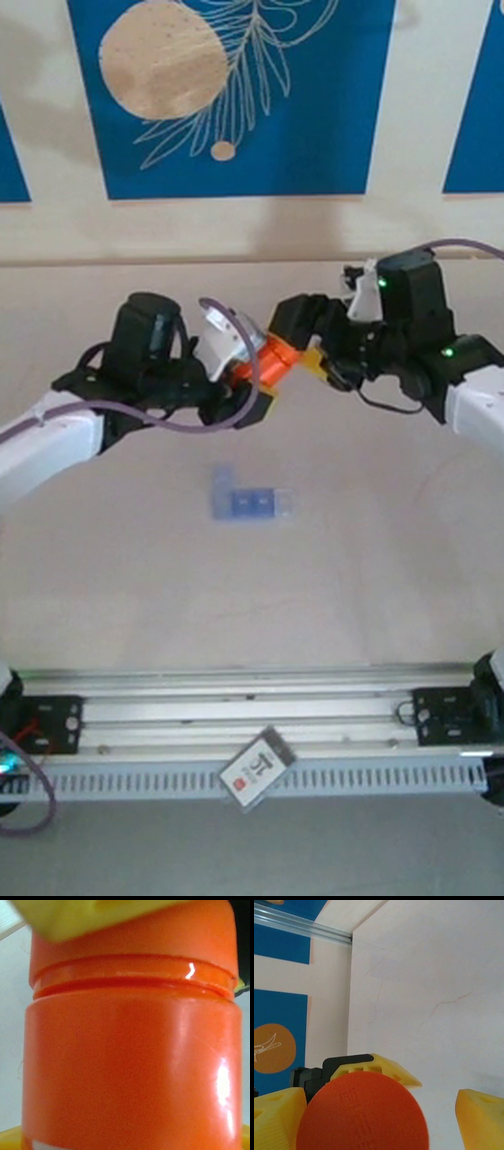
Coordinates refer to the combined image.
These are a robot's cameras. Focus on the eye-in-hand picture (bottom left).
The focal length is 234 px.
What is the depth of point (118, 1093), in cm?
5.0
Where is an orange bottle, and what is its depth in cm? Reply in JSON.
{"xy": [130, 1086], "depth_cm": 5.0}
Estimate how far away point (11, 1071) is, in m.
0.313
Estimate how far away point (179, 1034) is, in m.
0.051
